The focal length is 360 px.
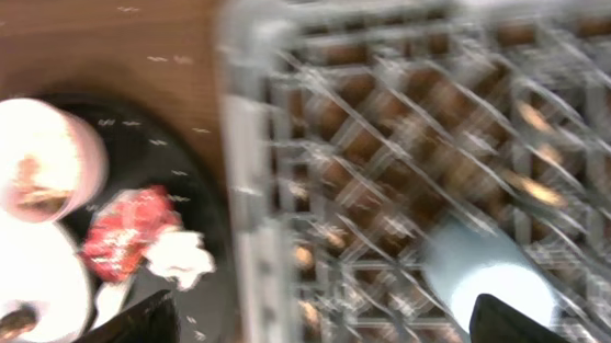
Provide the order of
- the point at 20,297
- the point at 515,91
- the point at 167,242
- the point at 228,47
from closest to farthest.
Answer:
the point at 228,47
the point at 515,91
the point at 167,242
the point at 20,297

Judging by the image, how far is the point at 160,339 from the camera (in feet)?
0.283

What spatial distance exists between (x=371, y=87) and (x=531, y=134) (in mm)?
139

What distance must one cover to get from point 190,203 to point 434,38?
0.277 meters

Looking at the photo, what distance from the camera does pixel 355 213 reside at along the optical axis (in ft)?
1.089

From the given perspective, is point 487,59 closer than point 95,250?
Yes

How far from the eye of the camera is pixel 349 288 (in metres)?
0.326

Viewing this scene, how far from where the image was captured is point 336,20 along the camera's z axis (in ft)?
1.009

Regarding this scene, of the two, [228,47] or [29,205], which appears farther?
[29,205]

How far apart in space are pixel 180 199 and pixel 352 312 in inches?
8.00

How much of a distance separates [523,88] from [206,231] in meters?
0.317

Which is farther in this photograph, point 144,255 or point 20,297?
point 20,297

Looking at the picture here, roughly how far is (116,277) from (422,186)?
0.329m

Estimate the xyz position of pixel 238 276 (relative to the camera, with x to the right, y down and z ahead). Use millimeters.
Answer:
(-68, 107, 362)

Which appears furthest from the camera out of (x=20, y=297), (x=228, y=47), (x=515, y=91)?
(x=20, y=297)

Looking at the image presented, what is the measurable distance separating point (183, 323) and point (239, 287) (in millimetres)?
77

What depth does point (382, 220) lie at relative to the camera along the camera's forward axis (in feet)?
1.070

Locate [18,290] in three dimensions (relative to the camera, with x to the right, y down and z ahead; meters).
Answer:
(-0.332, 0.138, 0.417)

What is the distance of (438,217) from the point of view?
12.23 inches

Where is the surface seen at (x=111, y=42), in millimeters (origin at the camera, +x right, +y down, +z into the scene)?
(-200, -133, 376)

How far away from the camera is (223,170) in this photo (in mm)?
359

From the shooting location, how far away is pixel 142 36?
1.208ft

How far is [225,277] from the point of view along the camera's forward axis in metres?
0.362
